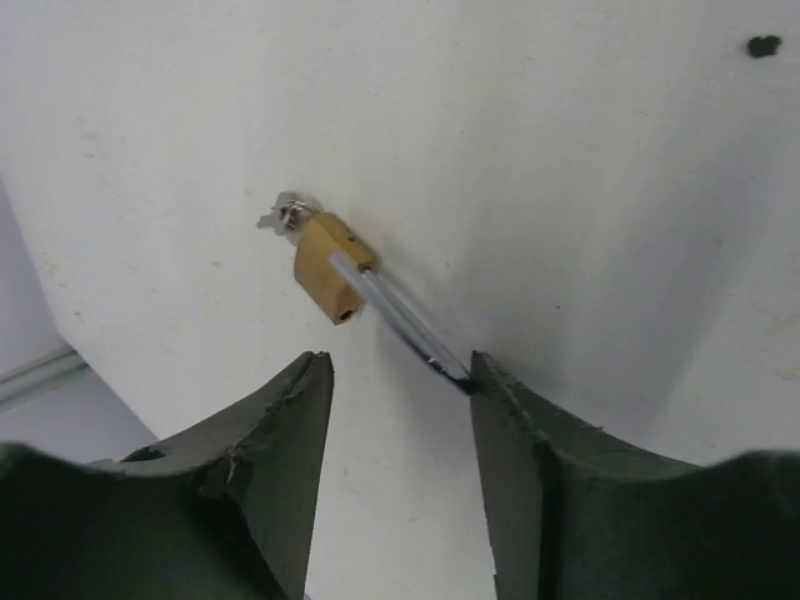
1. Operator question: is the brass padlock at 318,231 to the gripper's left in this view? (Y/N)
Y
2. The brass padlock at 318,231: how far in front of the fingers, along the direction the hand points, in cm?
about 3.8 cm
